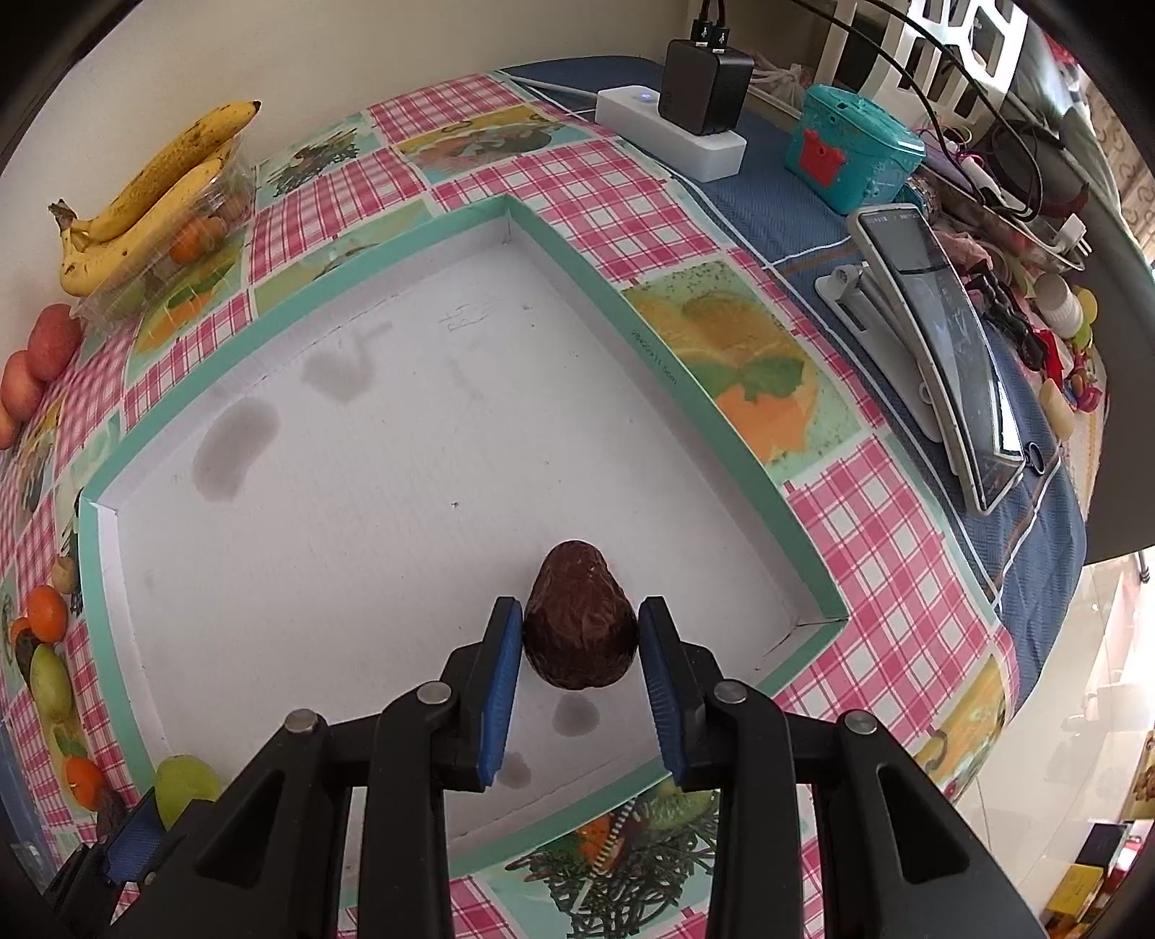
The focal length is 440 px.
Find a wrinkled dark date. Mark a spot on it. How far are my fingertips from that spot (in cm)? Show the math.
Where the fingertips would meet: pixel (579, 618), depth ≈ 12.9 cm
Wrinkled dark date: pixel (579, 633), depth ≈ 11.3 cm
Forward = object depth − fingertip depth = 11.3 − 12.9 = -1.6 cm
Right of the fingertips ≈ 0.0 cm
Down from the fingertips ≈ 0.0 cm
Total distance = √(forward² + right² + down²) = √((-1.6)² + 0.0² + 0.0²) = 1.6 cm
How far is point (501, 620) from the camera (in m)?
0.103
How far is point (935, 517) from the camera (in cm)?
16.0
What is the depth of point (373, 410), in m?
0.170
